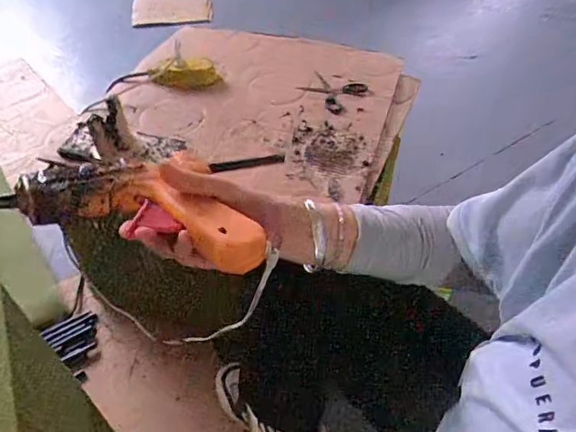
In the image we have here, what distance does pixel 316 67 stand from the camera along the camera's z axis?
3.135ft

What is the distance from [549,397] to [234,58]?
0.878m

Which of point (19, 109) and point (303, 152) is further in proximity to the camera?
point (19, 109)

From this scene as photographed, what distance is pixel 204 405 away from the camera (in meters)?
0.841

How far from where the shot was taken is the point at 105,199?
0.379 meters

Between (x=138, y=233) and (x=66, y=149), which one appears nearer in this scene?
(x=138, y=233)

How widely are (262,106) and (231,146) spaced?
115mm

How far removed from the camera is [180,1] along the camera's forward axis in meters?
1.724

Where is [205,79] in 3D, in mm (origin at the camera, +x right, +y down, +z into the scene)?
(-167, -276, 918)

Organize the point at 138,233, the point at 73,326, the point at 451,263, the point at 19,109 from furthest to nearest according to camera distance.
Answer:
1. the point at 19,109
2. the point at 73,326
3. the point at 451,263
4. the point at 138,233

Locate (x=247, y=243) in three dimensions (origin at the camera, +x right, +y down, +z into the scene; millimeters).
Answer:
(-32, 21, 357)

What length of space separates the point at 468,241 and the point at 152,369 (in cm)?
68.2

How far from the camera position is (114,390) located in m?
0.824

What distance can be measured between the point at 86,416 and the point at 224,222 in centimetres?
57.9

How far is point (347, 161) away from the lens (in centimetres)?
78.2

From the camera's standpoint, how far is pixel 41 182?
35.9 centimetres

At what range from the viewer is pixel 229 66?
974 mm

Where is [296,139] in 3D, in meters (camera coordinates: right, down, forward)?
(0.015, -0.138, 0.816)

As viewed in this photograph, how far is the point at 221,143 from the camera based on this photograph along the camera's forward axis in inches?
31.65

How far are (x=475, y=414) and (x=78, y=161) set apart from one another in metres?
0.704

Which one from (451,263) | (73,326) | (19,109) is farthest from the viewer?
(19,109)

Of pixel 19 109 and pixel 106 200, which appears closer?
pixel 106 200

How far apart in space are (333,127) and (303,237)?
0.458 m
